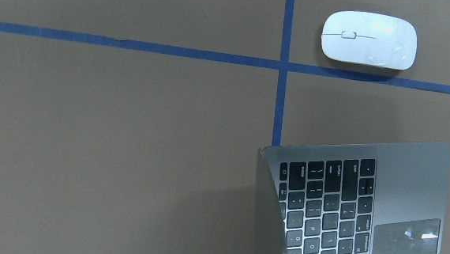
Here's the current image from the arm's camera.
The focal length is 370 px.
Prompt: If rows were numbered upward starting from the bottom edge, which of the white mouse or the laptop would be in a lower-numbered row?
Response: the laptop

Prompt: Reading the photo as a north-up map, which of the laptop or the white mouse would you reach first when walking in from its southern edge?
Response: the laptop

